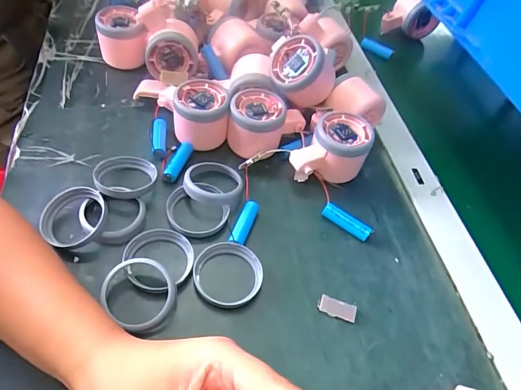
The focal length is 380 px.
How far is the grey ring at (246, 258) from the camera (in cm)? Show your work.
Edges: (192, 275), (263, 275)
Real span ≈ 6.1 cm
Span in pixels = 263 - 192 = 71 px
Distance from the camera = focal length * real span / span in pixels = 380 * 6.1 / 71 = 32.6 cm
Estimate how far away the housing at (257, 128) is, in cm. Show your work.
Edges: (249, 88), (249, 158)
Real span ≈ 7.3 cm
Span in pixels = 158 - 88 = 70 px
Distance from the camera = focal length * real span / span in pixels = 380 * 7.3 / 70 = 39.6 cm
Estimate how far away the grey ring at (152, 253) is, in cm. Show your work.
Edges: (122, 259), (194, 259)
Real span ≈ 6.2 cm
Span in pixels = 194 - 122 = 72 px
Distance from the camera = focal length * real span / span in pixels = 380 * 6.2 / 72 = 32.7 cm
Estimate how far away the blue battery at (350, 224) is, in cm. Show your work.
Edges: (324, 207), (369, 236)
Real span ≈ 5.2 cm
Span in pixels = sqrt((369 - 324)^2 + (236 - 207)^2) = 54 px
Distance from the camera = focal length * real span / span in pixels = 380 * 5.2 / 54 = 36.6 cm
